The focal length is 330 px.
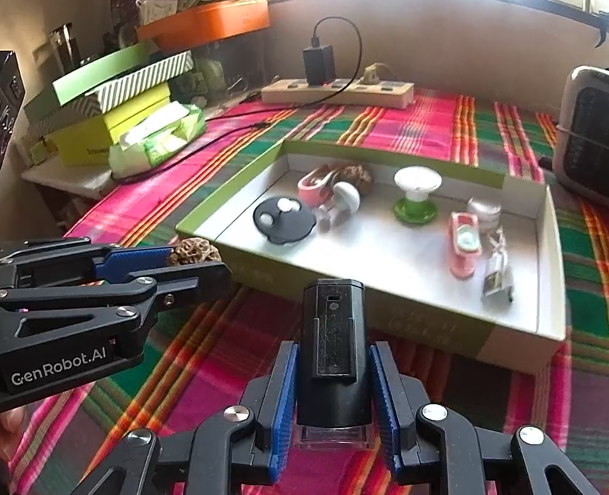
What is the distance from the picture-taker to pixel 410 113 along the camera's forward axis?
418mm

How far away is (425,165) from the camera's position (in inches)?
9.58

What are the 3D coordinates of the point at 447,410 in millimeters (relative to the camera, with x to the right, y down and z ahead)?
(38, 43, 72)

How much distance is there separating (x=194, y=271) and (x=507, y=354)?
0.508 feet

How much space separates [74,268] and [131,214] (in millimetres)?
204

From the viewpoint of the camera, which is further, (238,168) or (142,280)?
(238,168)

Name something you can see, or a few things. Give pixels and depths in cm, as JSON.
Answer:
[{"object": "black battery-like block", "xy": [332, 338], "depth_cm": 10.9}]

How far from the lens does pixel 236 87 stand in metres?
0.62

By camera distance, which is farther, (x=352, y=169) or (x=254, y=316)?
(x=352, y=169)

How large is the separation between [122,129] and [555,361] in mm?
591

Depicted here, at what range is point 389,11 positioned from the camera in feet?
1.57

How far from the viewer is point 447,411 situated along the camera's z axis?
7.1 centimetres

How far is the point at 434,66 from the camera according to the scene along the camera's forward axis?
505 millimetres

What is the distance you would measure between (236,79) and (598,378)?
2.393ft

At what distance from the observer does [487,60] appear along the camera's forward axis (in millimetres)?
442

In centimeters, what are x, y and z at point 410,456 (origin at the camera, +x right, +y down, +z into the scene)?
(2.4, 4.9, 6.2)

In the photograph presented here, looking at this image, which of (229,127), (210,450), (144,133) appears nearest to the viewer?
(210,450)

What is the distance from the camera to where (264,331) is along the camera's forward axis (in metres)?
0.18
